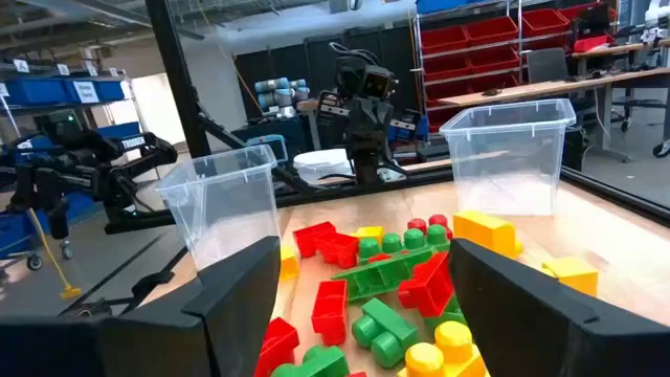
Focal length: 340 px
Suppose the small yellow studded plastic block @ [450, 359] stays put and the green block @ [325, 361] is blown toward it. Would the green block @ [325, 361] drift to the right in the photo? Yes
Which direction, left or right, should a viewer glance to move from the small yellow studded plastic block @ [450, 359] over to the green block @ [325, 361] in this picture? Left
